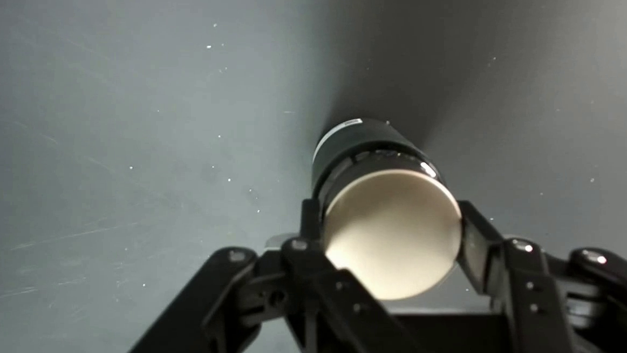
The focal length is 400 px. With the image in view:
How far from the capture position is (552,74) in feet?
0.81

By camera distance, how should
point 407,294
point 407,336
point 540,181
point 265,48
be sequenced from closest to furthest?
point 407,336 → point 407,294 → point 265,48 → point 540,181

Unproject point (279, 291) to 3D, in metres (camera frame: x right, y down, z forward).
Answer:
(-0.010, 0.034, 0.116)

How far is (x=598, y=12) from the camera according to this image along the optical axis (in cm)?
23.7

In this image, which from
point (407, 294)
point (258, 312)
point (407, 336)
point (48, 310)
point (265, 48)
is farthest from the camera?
point (48, 310)

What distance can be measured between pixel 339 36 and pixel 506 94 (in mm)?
112

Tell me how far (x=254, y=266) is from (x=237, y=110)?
16.0cm

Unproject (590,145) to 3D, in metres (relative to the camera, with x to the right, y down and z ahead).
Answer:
(0.182, -0.020, 0.260)

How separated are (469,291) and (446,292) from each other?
0.02 meters

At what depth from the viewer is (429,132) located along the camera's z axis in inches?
10.18

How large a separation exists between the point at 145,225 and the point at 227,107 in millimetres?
104

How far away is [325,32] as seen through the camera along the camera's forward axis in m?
0.24

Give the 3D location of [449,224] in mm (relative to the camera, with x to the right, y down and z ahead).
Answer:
(52, 18, 150)

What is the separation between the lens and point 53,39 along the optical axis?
0.24 meters

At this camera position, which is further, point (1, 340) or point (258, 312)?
point (1, 340)

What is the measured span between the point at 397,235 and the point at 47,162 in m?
0.24

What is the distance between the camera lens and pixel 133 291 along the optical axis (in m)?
0.29

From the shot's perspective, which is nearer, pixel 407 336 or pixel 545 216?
pixel 407 336

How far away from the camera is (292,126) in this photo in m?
0.26

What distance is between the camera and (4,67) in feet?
0.82

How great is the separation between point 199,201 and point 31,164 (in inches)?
4.47

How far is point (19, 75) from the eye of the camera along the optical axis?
25.0 cm

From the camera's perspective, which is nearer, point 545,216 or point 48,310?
point 545,216
